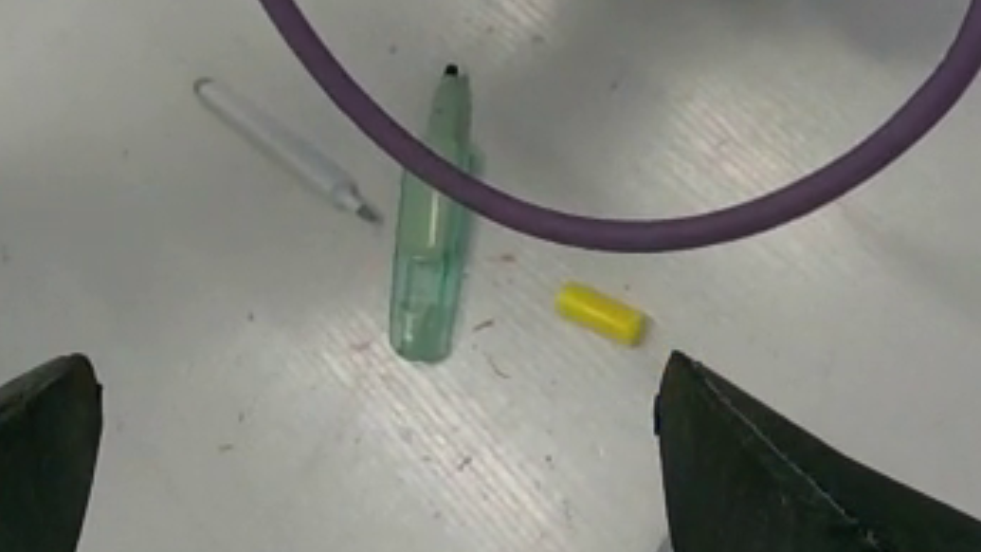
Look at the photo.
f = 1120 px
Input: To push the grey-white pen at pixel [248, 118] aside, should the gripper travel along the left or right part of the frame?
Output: Left
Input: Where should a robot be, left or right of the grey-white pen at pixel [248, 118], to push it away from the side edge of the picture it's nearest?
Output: Left
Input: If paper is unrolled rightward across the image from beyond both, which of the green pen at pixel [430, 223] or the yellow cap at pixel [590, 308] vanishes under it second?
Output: The yellow cap
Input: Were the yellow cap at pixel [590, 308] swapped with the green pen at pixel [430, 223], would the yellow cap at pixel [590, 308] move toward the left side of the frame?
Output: Yes
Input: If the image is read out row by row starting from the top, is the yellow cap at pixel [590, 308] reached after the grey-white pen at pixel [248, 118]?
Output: Yes
